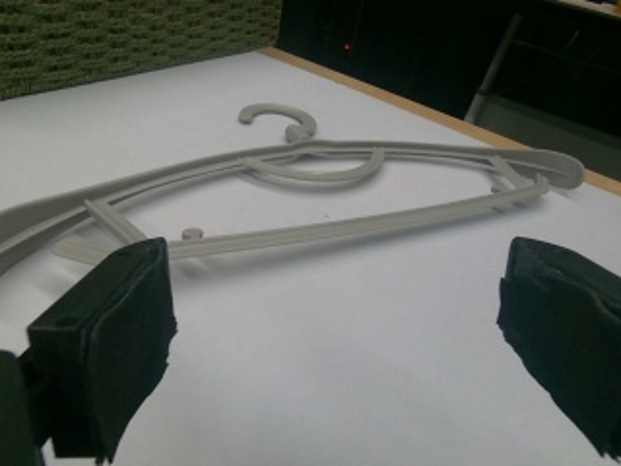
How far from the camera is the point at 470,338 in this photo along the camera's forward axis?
21.1 cm

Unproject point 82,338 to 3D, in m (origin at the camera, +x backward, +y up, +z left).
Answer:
(-0.060, -0.015, 0.033)

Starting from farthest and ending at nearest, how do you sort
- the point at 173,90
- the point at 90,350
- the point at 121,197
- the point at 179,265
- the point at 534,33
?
the point at 534,33
the point at 173,90
the point at 121,197
the point at 179,265
the point at 90,350

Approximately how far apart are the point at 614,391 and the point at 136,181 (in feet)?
0.767

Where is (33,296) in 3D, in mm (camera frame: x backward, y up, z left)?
(-177, -27, 119)

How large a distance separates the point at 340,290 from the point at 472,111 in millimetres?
1587

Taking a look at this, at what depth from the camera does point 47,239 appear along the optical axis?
0.660 feet

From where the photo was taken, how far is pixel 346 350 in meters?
0.190

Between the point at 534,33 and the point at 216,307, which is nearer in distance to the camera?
the point at 216,307

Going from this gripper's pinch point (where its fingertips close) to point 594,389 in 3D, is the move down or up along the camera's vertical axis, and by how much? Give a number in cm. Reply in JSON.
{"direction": "down", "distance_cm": 2.0}

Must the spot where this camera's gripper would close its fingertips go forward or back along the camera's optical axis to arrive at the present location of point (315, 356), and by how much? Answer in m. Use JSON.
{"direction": "forward", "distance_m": 0.072}

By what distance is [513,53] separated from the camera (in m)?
1.556

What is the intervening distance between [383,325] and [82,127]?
0.246 meters

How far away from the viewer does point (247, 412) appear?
15.8 centimetres

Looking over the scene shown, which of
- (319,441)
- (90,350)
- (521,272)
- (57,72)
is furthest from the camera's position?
(57,72)

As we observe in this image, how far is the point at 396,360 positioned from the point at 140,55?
344 millimetres

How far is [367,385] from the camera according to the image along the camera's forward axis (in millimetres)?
179

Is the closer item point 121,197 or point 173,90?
point 121,197

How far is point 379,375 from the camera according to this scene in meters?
0.183

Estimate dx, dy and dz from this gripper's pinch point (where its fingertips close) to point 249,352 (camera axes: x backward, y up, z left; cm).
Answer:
(-6.6, -4.4, 3.1)

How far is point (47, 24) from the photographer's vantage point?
0.300m

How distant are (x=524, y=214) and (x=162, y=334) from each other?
0.998ft

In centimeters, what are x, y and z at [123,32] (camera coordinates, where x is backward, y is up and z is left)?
(-35.1, 17.0, 15.9)

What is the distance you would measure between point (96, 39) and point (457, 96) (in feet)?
5.035

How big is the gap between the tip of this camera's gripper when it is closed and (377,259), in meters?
0.137

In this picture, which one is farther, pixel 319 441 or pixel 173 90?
pixel 173 90

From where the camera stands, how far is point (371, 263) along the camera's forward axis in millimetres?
241
